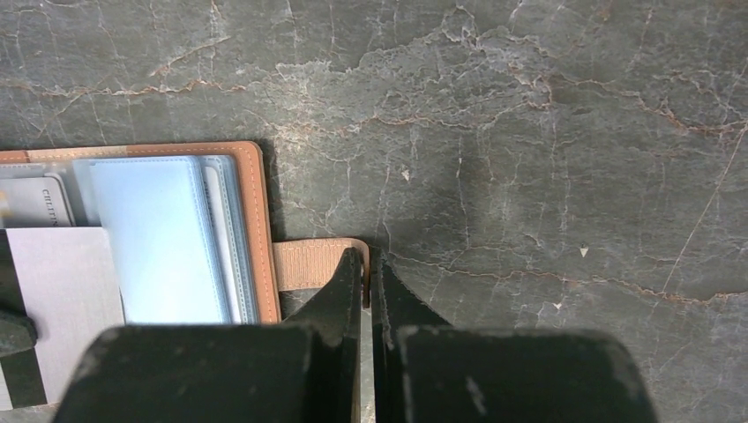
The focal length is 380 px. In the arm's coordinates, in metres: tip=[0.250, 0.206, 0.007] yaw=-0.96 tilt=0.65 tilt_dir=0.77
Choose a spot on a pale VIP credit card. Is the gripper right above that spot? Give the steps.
Pale VIP credit card: pixel (32, 196)
Where the gripper would land: (369, 252)
Error right in the image ≈ -0.140 m
Error up in the image ≈ 0.022 m
Image right, in the arm's axes = (cos(yaw), sin(yaw)) = (cos(-0.96), sin(-0.96)) = (0.574, -0.819)
Image up, in the arm's axes = (-sin(yaw), cos(yaw)) = (0.819, 0.574)
Move = error right * image right + error up * image up = -0.140 * (0.574, -0.819) + 0.022 * (0.819, 0.574) = (-0.062, 0.127) m
New position = tip + move = (0.250, 0.206) + (-0.062, 0.127) = (0.188, 0.333) m
Length of the move = sqrt((-0.062)^2 + 0.127^2) = 0.141 m
Lined up (within 0.02 m)? 0.141 >= 0.02, so no
